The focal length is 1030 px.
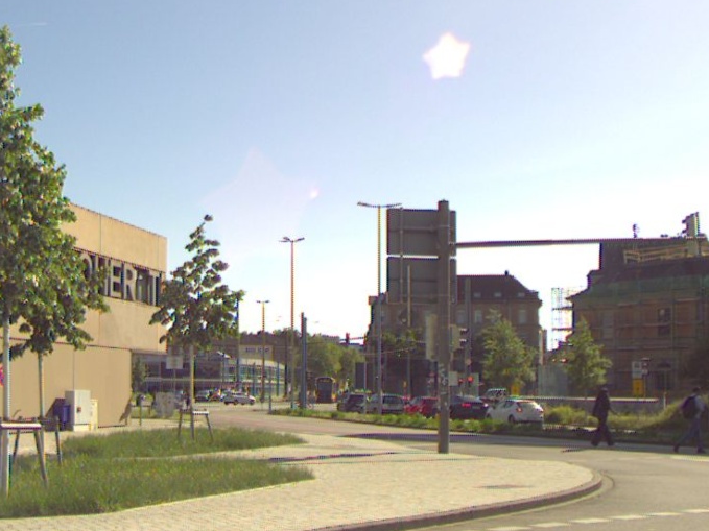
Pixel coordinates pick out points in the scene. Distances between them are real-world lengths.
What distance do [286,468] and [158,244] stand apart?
26319 millimetres

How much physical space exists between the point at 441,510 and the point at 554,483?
11.9ft

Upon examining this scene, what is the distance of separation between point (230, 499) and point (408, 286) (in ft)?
51.0

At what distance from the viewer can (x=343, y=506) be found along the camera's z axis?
11633 millimetres

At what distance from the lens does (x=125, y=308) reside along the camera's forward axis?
38958 mm

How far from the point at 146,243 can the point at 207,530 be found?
32561 millimetres

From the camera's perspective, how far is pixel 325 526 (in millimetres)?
10412

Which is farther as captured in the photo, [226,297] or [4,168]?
[226,297]

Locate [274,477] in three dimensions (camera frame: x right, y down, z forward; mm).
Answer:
(-1253, 3212, 16248)

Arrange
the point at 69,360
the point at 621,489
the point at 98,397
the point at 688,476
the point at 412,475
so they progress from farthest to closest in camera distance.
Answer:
the point at 98,397 → the point at 69,360 → the point at 688,476 → the point at 412,475 → the point at 621,489

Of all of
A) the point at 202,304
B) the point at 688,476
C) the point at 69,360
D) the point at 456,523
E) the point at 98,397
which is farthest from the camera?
the point at 98,397

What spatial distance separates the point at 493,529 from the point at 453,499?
1904mm

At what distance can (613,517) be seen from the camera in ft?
39.0

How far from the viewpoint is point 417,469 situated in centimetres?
1785

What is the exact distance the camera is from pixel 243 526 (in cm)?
982

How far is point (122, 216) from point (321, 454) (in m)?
19.8

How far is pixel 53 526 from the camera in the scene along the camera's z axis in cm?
952

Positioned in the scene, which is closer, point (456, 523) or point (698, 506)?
point (456, 523)

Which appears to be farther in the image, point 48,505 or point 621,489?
point 621,489

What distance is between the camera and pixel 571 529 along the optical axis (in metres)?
10.8

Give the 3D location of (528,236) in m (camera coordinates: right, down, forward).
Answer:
(4.38, -0.68, 28.80)

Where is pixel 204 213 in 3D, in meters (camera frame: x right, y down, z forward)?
(-3.88, -1.33, 26.68)

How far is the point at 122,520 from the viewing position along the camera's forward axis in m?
10.2
